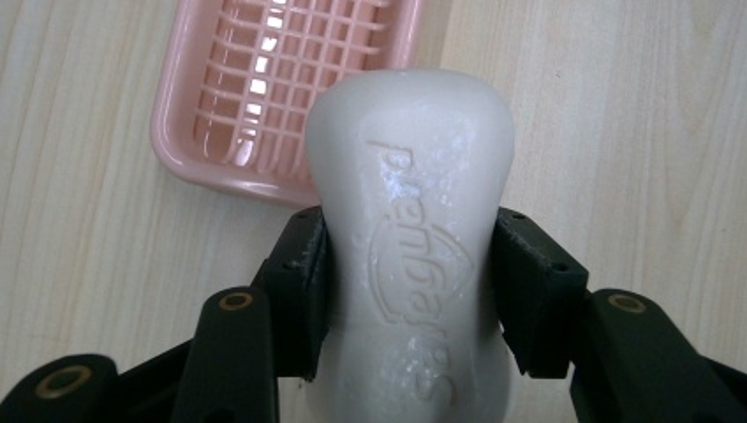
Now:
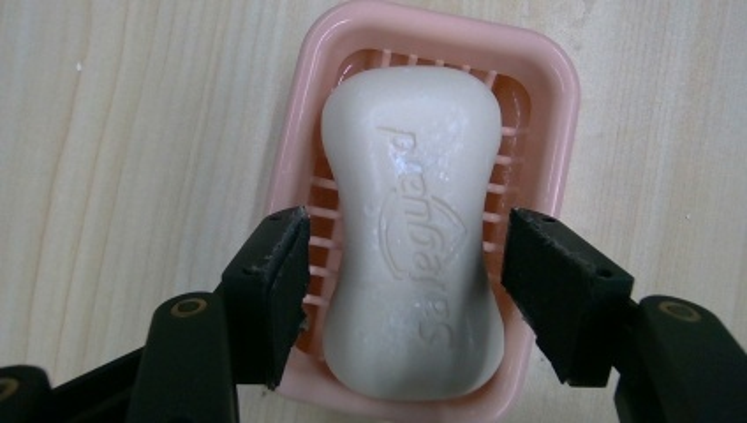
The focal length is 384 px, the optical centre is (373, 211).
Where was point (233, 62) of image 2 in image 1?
out of view
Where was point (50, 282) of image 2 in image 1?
[3, 129]
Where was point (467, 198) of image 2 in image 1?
moved
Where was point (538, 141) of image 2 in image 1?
out of view
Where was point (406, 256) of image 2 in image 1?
moved
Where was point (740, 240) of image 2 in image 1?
[604, 89]
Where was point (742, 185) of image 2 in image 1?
[605, 43]
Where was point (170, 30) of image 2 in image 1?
out of view
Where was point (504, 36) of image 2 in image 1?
out of view
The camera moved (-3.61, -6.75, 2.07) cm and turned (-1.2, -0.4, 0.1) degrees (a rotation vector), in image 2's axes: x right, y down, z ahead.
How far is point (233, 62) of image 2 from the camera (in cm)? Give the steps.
Same point in image 1: out of view, so can't triangulate
Estimated depth: about 14.7 cm
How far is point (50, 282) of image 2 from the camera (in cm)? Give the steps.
Same point in image 1: (3, 129)
Lens distortion: small
Corrected for the turn = (3, 129) rotated by (1.2, 0.4, -0.1) degrees = (6, 122)
Shift in y = 122 - 282 = -160 px
Pixels from centre = 122 - 211 = -89 px
Depth = (focal length * move down - pixels from centre * move ahead) / shift = (384 * (-6.75) - (-89) * 2.07) / (-160) = (-2592 - (-184.23)) / (-160) = -2407.77 / (-160) = 15.0 cm
